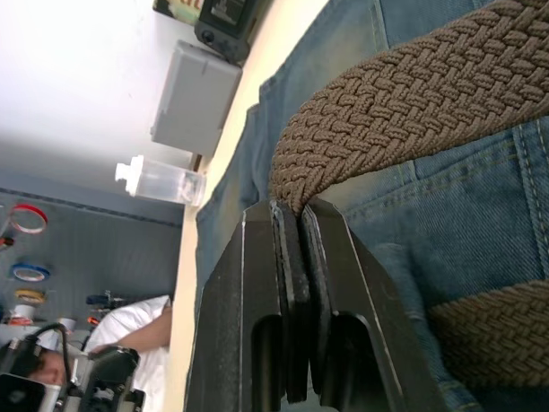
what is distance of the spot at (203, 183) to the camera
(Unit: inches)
Approximately 27.8 inches.
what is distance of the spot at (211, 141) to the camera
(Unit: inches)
Approximately 26.4 inches.
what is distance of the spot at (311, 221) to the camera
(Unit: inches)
Approximately 2.9 inches.
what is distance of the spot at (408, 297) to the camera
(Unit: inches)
Approximately 6.5 inches.
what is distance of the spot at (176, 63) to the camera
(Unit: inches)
Approximately 24.1 inches.
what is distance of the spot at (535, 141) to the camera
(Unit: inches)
Approximately 5.2 inches.
